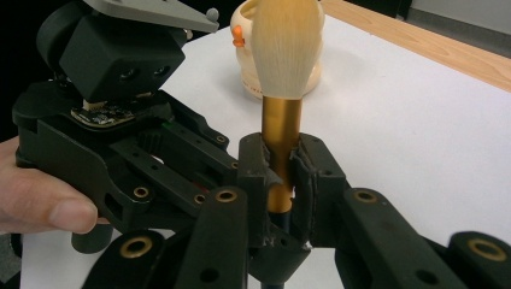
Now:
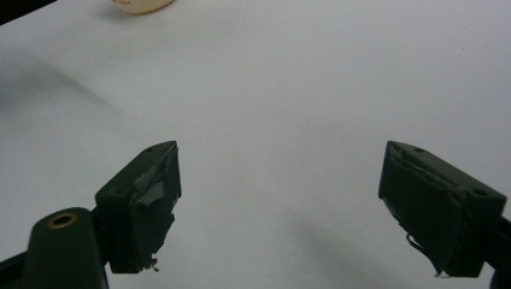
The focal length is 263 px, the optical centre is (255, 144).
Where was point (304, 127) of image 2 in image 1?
out of view
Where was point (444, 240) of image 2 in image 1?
on the gripper
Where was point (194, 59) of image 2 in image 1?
hidden
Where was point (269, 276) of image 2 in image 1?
out of view
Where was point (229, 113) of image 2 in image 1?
out of view
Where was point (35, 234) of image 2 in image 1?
on the gripper
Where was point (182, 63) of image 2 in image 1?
hidden
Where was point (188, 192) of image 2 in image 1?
out of view
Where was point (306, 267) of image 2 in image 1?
out of view
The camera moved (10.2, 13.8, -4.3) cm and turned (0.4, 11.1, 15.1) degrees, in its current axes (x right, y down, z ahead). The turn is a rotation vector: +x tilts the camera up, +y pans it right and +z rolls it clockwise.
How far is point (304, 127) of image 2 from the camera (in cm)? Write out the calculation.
Same point in image 1: out of view, so can't triangulate
Depth ≈ 19.0 cm
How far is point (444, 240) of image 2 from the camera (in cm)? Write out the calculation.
Same point in image 1: it moves with the camera, so can't triangulate
Depth ≈ 6.8 cm
